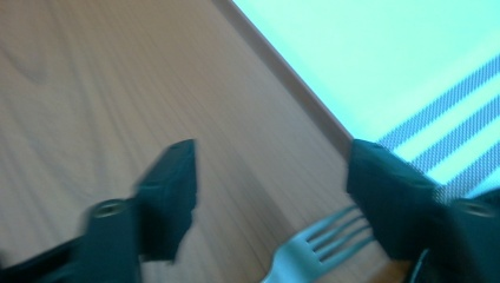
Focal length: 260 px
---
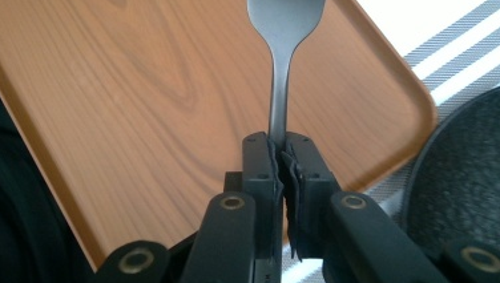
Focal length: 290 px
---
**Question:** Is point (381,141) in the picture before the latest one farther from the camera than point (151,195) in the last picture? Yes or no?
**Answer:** No.

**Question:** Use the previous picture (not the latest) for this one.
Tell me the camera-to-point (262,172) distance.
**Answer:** About 6.3 inches.

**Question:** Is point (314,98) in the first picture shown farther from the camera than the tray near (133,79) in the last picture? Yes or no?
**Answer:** No.

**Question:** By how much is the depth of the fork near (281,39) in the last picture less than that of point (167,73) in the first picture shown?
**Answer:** 3.5 inches.

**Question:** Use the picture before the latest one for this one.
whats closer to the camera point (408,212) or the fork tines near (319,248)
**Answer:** Point (408,212).

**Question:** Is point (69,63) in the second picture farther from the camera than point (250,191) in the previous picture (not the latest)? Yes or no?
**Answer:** Yes.

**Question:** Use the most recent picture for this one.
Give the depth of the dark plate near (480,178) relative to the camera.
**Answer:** About 7.7 inches.

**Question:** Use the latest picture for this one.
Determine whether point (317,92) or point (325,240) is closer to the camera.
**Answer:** Point (325,240).

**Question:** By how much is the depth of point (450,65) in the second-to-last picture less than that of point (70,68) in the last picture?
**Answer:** 1.6 inches.

